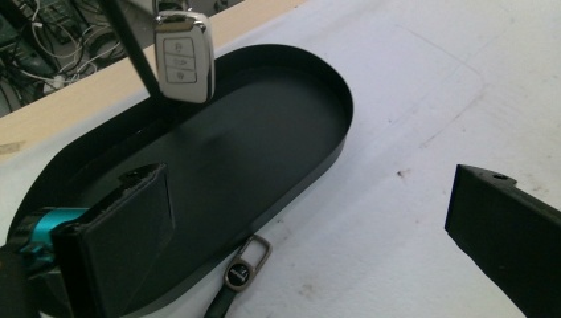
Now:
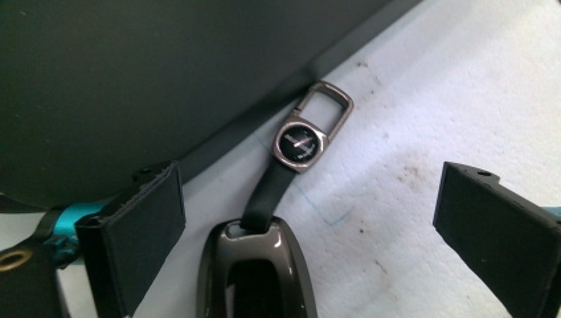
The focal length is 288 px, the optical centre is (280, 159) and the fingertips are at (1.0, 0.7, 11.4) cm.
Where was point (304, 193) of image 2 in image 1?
[243, 304]
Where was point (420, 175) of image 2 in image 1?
[312, 290]
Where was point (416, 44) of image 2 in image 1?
[313, 206]
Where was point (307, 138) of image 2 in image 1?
[243, 270]
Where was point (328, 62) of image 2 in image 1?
[260, 222]
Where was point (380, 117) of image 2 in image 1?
[289, 254]
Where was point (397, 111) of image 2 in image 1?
[300, 250]
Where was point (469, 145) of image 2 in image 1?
[343, 268]
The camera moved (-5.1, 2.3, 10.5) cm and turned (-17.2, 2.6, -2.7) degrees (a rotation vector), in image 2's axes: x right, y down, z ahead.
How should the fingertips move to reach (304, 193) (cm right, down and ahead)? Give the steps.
Match in image 1: (243, 304)
Lens distortion: small
With the camera's turn undone = (243, 304) rotated by (17.2, -2.6, 2.7) degrees = (229, 206)
Disparity in x = 229 - 304 = -75 px
Pixels from centre = 229 - 280 = -51 px
Depth = (focal length * move right - pixels from centre * move ahead) / disparity = (288 * (-5.1) - (-51) * 10.5) / (-75) = (-1468.8 - (-535.5)) / (-75) = -933.3 / (-75) = 12.4 cm
Right of the camera = (x - centre x) * depth / focal length = (304 - 280) * 12.4 / 288 = 1.0 cm
Down from the camera = (y - centre y) * depth / focal length = (193 - 159) * 12.4 / 288 = 1.5 cm
From the fingertips = (right, down, depth) - fingertips = (1.0, 1.5, 12.4) - (1.0, 0.7, 11.4) = (0.0, 0.8, 1.0) cm
Would closing now pinch that exact spot? maybe
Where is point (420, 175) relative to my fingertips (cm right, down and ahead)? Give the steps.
Match in image 1: (312, 290)
Lens distortion: small
With the camera's turn undone = (312, 290) rotated by (17.2, -2.6, 2.7) degrees = (293, 196)
Disparity in x = 293 - 420 = -127 px
Pixels from centre = 293 - 280 = 13 px
Depth = (focal length * move right - pixels from centre * move ahead) / disparity = (288 * (-5.1) - 13 * 10.5) / (-127) = (-1468.8 - 136.5) / (-127) = -1605.3 / (-127) = 12.6 cm
Right of the camera = (x - centre x) * depth / focal length = (420 - 280) * 12.6 / 288 = 6.1 cm
Down from the camera = (y - centre y) * depth / focal length = (175 - 159) * 12.6 / 288 = 0.7 cm
From the fingertips = (right, down, depth) - fingertips = (6.1, 0.7, 12.6) - (1.0, 0.7, 11.4) = (5.1, 0.0, 1.2) cm
Would closing now pinch that exact spot? no
